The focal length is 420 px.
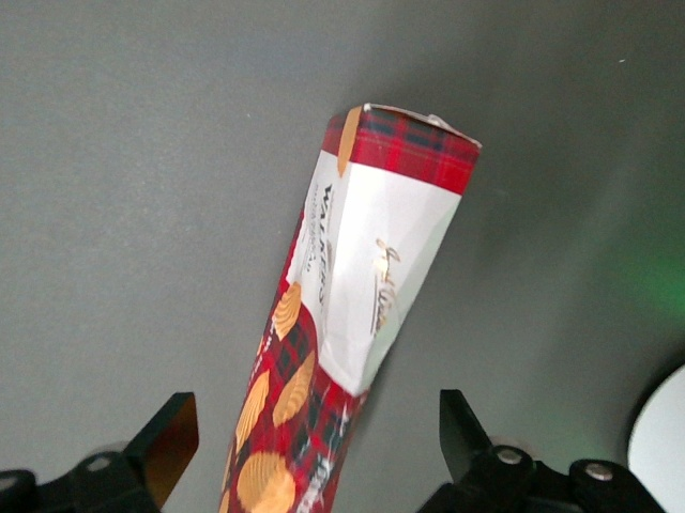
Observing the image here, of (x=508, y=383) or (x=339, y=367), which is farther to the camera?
(x=508, y=383)

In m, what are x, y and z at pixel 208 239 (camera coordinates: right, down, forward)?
(-0.076, -0.012, 0.229)

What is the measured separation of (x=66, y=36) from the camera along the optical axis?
0.643 feet

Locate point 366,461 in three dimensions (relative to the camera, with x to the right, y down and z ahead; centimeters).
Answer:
(1.4, 13.5, 28.1)

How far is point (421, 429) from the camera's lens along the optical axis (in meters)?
0.279

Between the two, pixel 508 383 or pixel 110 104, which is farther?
pixel 508 383

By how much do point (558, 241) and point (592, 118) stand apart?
2.86 inches

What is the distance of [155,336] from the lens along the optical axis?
0.788 ft

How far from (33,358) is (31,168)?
0.353ft

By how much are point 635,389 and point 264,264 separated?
0.272 metres

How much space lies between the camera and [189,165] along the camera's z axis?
0.714ft

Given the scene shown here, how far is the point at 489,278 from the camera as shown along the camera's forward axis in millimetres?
255

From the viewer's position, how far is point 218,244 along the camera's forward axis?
230mm

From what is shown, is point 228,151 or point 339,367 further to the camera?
point 228,151

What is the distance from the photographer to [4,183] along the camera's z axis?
209 mm

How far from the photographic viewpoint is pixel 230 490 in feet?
0.624

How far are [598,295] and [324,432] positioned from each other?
0.716ft

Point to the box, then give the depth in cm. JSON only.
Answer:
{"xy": [311, 424], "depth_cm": 14.4}
